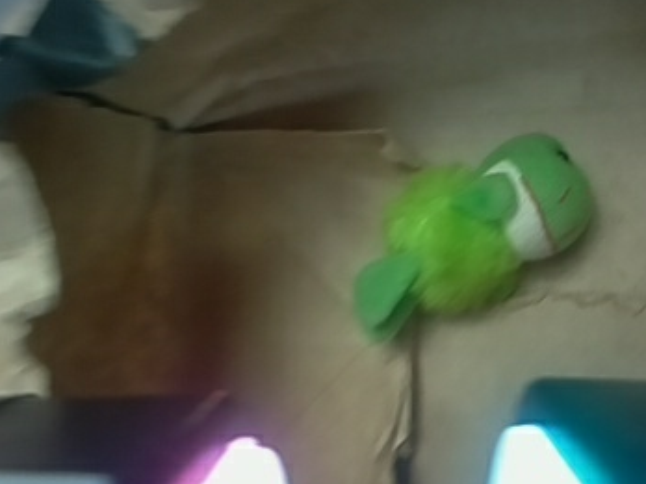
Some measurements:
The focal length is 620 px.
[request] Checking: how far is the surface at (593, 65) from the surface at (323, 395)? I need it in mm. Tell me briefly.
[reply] About 136 mm.
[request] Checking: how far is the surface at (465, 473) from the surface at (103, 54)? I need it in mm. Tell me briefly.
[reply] About 157 mm.
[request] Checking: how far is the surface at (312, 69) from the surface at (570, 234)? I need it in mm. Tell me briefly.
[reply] About 96 mm.
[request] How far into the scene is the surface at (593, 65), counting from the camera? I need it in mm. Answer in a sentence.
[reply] Its depth is about 179 mm.
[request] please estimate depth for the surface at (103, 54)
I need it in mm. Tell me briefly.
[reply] Approximately 114 mm.
